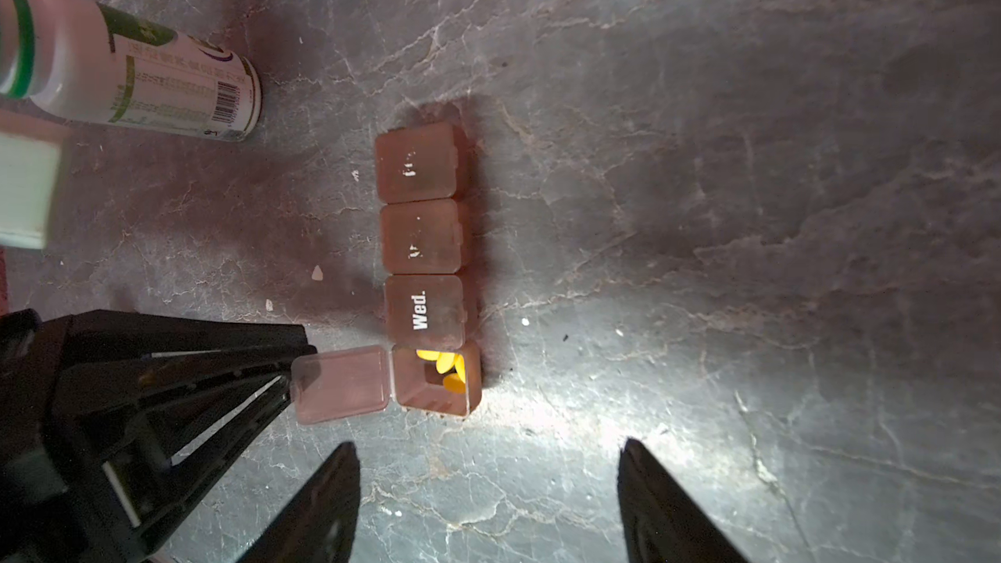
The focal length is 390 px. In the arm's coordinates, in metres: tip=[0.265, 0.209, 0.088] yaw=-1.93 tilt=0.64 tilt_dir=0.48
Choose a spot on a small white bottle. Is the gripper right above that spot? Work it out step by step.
Small white bottle: at (101, 66)
Spot straight below the gripper: (570, 366)
Offset right in the picture: about -0.183 m
Offset up in the picture: about 0.118 m
Picture right, in the arm's axes = (cos(yaw), sin(yaw)) = (cos(-1.93), sin(-1.93)) = (-0.352, -0.936)
Picture up, in the arm's axes = (-sin(yaw), cos(yaw)) = (0.936, -0.352)
Move = offset right * picture right + offset up * picture up = -0.183 * (-0.352, -0.936) + 0.118 * (0.936, -0.352) = (0.175, 0.130) m
Target = tip + move = (0.265, 0.209) + (0.175, 0.130) = (0.440, 0.339) m
Length of the move = sqrt(0.175^2 + 0.130^2) = 0.218 m
Lined up (within 0.02 m)? 0.218 >= 0.02, so no
